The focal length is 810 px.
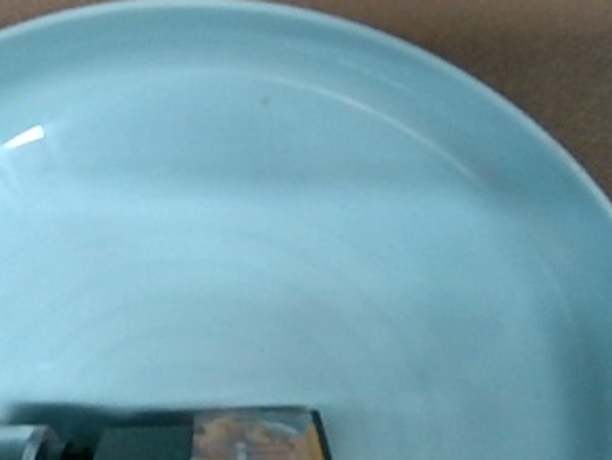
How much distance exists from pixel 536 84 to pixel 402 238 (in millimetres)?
39

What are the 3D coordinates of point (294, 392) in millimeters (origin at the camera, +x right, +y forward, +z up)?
(-3, 159, -32)

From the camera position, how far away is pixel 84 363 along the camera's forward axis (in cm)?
15.3

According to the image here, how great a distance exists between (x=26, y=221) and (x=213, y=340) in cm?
4.2

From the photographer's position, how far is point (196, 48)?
0.460ft

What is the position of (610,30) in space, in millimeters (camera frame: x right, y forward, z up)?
(57, 160, 38)

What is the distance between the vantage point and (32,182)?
0.145 metres

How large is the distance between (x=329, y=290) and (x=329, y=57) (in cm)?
4.4

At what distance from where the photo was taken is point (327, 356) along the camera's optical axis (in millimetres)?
159

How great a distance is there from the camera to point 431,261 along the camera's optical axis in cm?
15.6

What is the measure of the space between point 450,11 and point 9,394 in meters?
0.113

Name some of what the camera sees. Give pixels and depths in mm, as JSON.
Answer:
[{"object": "pale blue plate", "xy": [205, 115], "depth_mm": 146}]

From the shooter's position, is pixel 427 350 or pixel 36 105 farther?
pixel 427 350

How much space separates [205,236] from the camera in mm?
152

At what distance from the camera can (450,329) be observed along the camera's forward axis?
160 millimetres

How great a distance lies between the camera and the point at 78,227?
0.148 meters

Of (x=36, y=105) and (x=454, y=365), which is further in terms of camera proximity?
(x=454, y=365)
